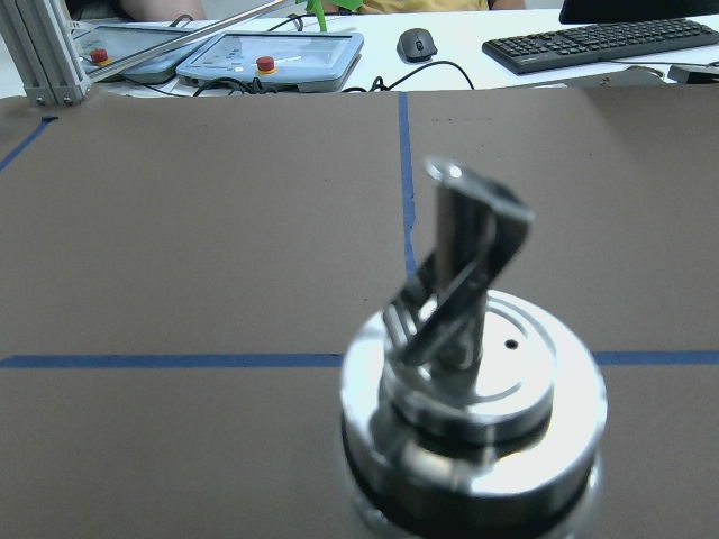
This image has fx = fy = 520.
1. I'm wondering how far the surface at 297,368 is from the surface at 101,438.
11.2cm.
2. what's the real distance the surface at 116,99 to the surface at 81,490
50.6cm.
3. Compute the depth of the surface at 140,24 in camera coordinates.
121.9cm.
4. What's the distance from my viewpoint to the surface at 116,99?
62.5cm.
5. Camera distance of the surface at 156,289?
37.2cm.
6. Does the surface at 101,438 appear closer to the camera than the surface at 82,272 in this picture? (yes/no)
Yes.
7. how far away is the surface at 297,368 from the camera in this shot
31.3cm.
